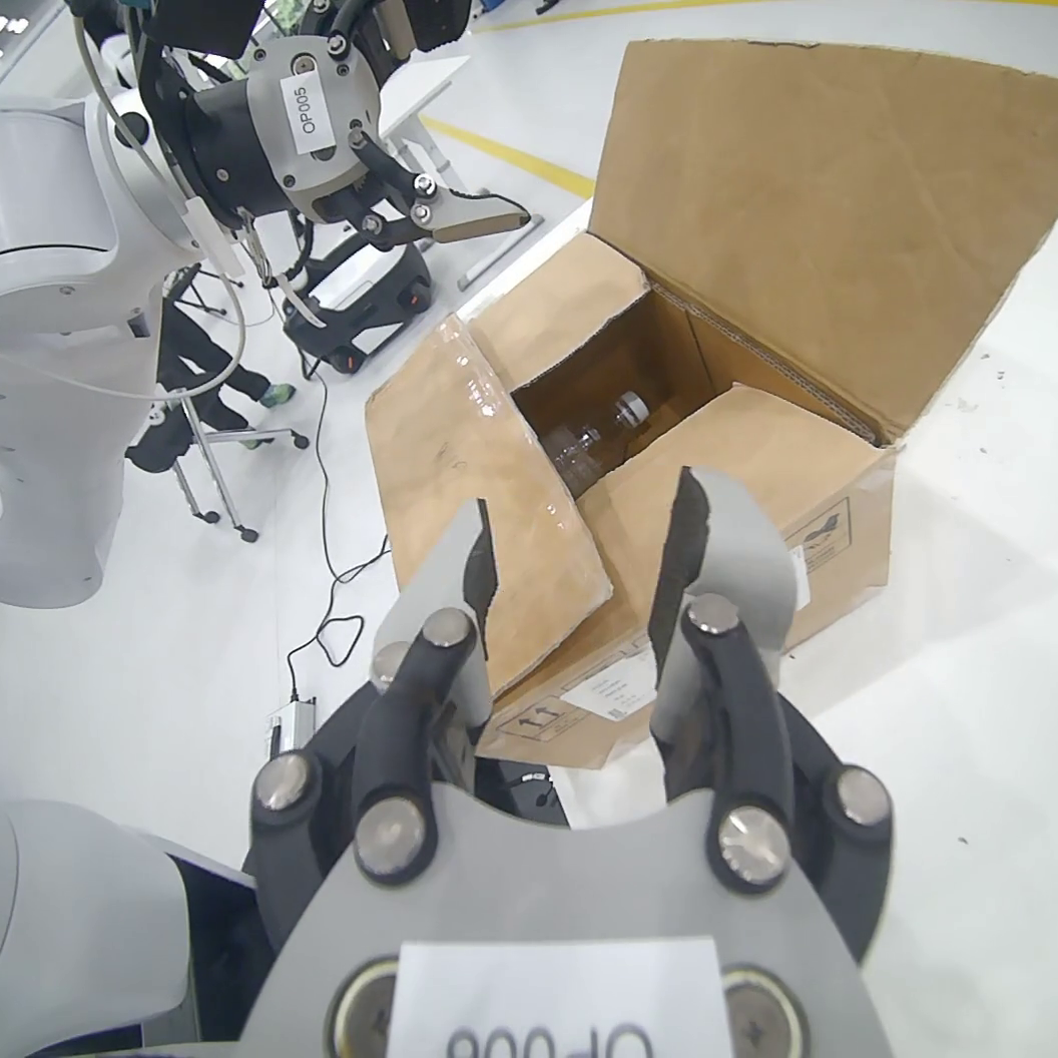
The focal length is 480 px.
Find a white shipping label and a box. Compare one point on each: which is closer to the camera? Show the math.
White shipping label: at (621, 688), depth ≈ 24.2 cm
Box: at (808, 229), depth ≈ 20.9 cm
Comparison: 20.9 < 24.2
Answer: box
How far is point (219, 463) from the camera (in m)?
2.353
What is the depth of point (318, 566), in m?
1.637
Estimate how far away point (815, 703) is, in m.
0.294
